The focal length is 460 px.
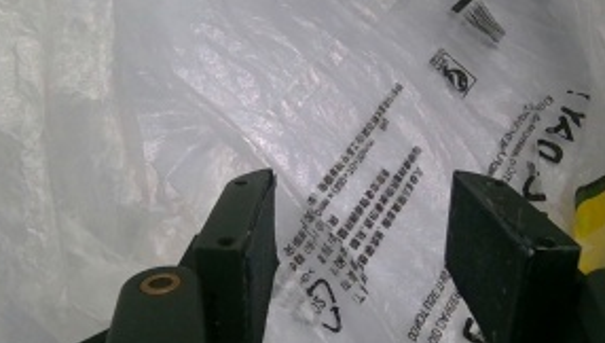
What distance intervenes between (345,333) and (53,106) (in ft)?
0.356

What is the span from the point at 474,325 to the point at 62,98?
0.149 m

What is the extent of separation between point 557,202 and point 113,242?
0.170 meters

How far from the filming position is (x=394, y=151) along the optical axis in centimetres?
17.2

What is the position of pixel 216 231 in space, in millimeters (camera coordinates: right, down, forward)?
(-15, 11, 81)

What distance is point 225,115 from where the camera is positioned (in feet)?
0.509

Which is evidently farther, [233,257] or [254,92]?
[254,92]

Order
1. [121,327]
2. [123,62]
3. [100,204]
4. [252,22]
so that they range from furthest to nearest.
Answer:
[252,22]
[123,62]
[100,204]
[121,327]

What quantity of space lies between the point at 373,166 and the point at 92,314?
102 mm

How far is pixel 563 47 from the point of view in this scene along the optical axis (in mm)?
233

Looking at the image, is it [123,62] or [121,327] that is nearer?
[121,327]

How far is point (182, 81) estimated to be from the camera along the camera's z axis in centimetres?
15.6

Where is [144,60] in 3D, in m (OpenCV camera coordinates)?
(-0.051, -0.036, 0.154)

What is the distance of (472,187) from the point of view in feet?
0.317

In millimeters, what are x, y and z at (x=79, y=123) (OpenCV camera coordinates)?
(-65, -14, 136)

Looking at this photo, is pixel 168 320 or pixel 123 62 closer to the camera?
pixel 168 320

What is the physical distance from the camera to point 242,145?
0.153 meters

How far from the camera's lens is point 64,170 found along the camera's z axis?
13.1cm

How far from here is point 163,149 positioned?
0.143 meters

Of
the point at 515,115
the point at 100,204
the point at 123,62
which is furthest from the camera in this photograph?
the point at 515,115

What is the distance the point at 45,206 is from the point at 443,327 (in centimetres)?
12.4

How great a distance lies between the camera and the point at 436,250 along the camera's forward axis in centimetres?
15.9
